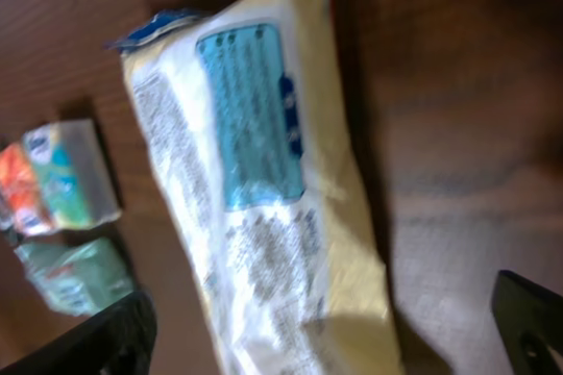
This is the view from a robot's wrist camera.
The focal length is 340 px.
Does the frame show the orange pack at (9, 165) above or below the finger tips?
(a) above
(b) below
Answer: (a) above
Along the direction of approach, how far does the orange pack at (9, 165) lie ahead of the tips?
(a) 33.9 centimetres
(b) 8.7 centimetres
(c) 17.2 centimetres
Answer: (c) 17.2 centimetres
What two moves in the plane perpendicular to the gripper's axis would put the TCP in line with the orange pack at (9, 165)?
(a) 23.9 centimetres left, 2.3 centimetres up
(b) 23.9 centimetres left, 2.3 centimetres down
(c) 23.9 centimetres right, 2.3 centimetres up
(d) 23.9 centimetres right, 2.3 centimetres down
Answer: (b) 23.9 centimetres left, 2.3 centimetres down
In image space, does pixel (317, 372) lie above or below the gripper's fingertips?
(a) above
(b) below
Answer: (b) below
